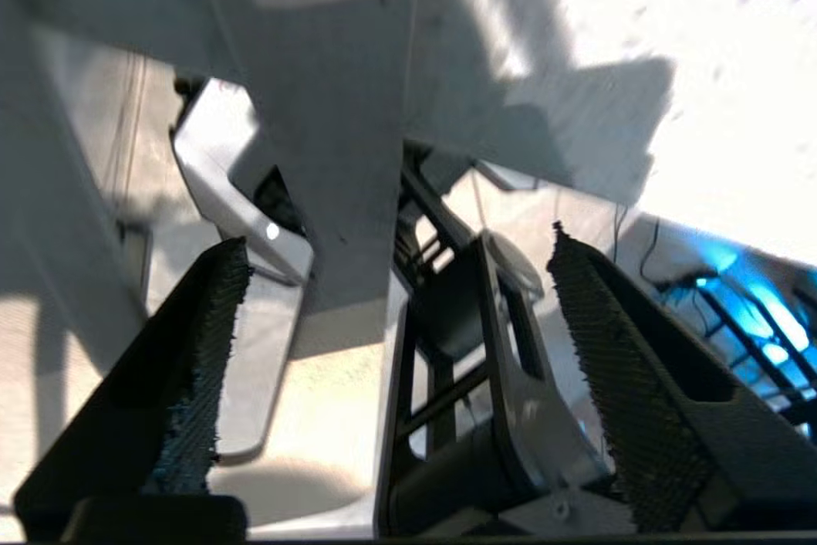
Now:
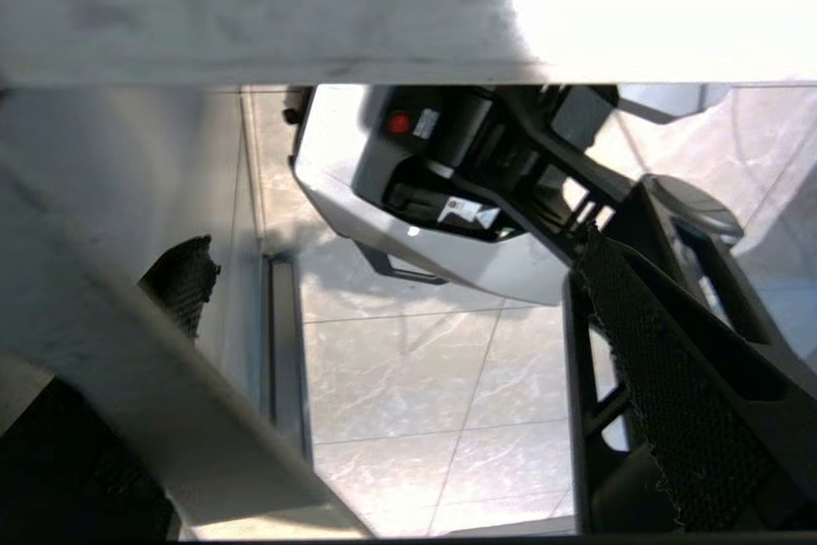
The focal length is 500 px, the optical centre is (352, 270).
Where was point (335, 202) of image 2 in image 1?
[208, 185]
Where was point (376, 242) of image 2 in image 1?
[238, 234]
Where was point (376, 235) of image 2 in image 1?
[241, 226]
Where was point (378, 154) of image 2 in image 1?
[260, 150]
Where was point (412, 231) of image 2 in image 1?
[273, 230]
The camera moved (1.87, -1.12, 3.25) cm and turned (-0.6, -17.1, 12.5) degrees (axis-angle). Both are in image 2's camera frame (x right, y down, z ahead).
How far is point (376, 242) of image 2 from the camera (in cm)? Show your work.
Same point in image 1: (238, 234)
Lens distortion: small
Corrected for the turn = (238, 234) rotated by (0.6, 17.1, -12.5) degrees = (383, 239)
Shift in x = 383 − 376 = 7 px, too small to triangulate
Depth by eye ≈ 100.3 cm
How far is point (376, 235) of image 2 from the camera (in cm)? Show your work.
Same point in image 1: (241, 226)
Lens distortion: small
Corrected for the turn = (241, 226) rotated by (0.6, 17.1, -12.5) degrees = (384, 230)
Shift in x = 384 − 376 = 8 px, too small to triangulate
Depth by eye ≈ 98.9 cm
